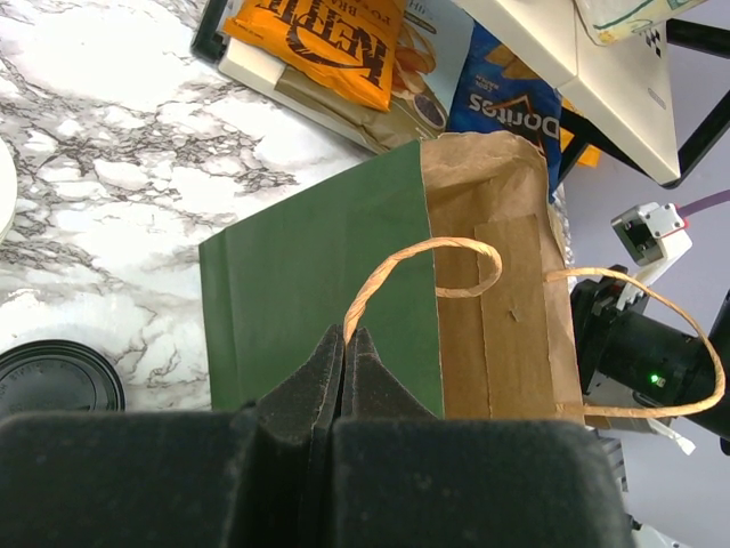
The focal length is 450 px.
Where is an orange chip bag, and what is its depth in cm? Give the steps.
Position in the image: (340, 42)
Edge pixels: (223, 27), (394, 55)
Size in pixels = sqrt((394 - 223)**2 + (55 - 27)**2) = 173 px
True size ~ 17.3 cm
Depth = focal length * true size / size in pixels = 450 * 17.3 / 173 = 45.0 cm
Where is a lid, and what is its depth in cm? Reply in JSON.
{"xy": [47, 376], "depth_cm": 29.8}
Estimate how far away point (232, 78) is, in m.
0.437
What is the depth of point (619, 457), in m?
0.784
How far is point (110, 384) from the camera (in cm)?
31.6
